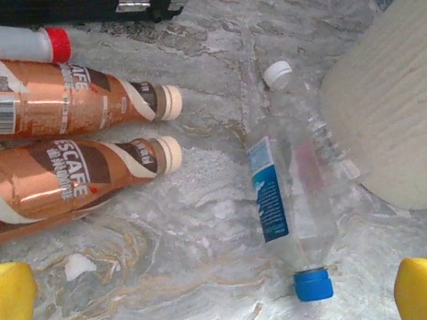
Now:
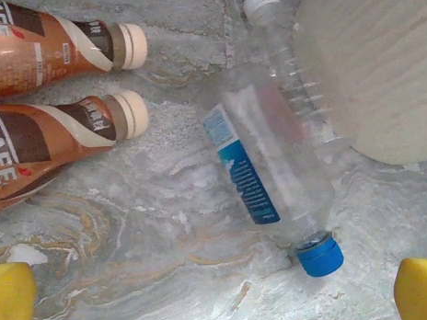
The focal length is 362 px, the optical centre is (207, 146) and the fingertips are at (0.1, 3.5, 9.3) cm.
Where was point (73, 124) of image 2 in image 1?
[127, 158]
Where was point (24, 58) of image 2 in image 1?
[95, 106]
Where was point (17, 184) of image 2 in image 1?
[87, 199]
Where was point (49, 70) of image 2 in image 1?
[110, 116]
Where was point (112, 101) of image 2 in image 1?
[156, 143]
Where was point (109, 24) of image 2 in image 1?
[154, 85]
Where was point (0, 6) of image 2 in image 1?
[81, 69]
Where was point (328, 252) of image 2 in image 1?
[324, 280]
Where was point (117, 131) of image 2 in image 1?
[158, 167]
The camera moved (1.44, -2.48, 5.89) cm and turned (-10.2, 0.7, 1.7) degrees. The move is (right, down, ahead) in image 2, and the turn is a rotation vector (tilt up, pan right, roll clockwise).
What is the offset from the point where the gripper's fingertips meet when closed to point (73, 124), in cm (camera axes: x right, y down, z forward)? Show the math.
Same point in image 1: (127, 158)
Lens distortion: small
With the camera's turn undone = (127, 158) rotated by (10.2, -0.7, -1.7) degrees = (121, 96)
Disparity in x = 121 - 73 = 48 px
Pixels from centre = 121 - 207 = -86 px
Depth = (focal length * move right - pixels from centre * move ahead) / disparity = (362 * 1.44 - (-86) * 5.89) / 48 = (521.28 - (-506.54)) / 48 = 1027.82 / 48 = 21.4 cm
Right of the camera = (x - centre x) * depth / focal length = (73 - 207) * 21.4 / 362 = -7.9 cm
Down from the camera = (y - centre y) * depth / focal length = (124 - 146) * 21.4 / 362 = -1.3 cm
Offset = (right, down, depth) - fingertips = (-7.9, -1.3, 21.4) - (0.1, 3.5, 9.3) = (-8.0, -4.8, 12.1) cm
Is that point where the fingertips would close? no
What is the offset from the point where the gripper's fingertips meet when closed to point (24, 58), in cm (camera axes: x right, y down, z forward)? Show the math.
Same point in image 1: (95, 106)
Lens distortion: small
With the camera's turn undone = (95, 106) rotated by (10.2, -0.7, -1.7) degrees = (84, 42)
Disparity in x = 84 - 24 = 60 px
Pixels from centre = 84 - 207 = -123 px
Depth = (focal length * move right - pixels from centre * move ahead) / disparity = (362 * 1.44 - (-123) * 5.89) / 60 = (521.28 - (-724.47)) / 60 = 1245.75 / 60 = 20.8 cm
Right of the camera ≈ -10.7 cm
Down from the camera ≈ -5.1 cm
Offset = (right, down, depth) - fingertips = (-10.7, -5.1, 20.8) - (0.1, 3.5, 9.3) = (-10.8, -8.6, 11.5) cm
Is that point where the fingertips would close? no
